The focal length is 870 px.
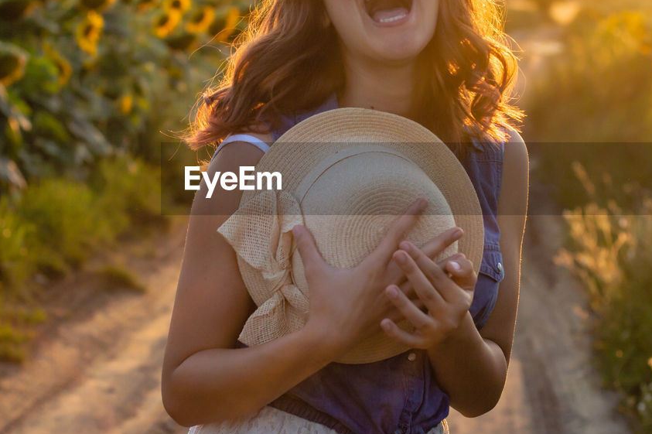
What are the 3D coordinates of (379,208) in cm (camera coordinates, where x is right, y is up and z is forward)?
(8, 1, 137)

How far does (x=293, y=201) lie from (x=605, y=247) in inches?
177

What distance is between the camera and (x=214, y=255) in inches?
57.7

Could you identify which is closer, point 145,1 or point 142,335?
point 142,335

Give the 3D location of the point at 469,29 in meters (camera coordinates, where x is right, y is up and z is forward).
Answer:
(0.28, 0.37, 1.72)

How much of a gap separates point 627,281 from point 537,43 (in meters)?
20.5

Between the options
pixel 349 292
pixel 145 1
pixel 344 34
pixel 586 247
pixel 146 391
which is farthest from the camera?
pixel 145 1

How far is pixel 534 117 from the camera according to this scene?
33.6 ft

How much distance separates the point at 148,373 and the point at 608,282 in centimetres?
253

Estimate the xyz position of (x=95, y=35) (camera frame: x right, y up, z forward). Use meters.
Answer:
(-1.89, 1.49, 7.03)

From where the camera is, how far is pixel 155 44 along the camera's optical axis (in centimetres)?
781

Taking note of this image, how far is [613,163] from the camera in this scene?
7.17 m

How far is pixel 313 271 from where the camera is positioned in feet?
4.48

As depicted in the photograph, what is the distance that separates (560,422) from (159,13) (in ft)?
18.9

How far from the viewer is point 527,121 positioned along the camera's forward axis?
10156 millimetres

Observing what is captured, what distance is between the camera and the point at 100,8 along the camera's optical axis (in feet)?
22.5

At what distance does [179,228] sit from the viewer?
6.93 meters

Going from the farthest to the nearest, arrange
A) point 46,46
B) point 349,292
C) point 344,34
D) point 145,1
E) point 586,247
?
point 145,1, point 46,46, point 586,247, point 344,34, point 349,292

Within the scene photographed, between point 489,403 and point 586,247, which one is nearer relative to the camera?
point 489,403

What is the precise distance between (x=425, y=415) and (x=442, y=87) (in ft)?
2.10

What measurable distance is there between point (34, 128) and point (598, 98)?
5.95m

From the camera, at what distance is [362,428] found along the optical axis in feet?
5.13
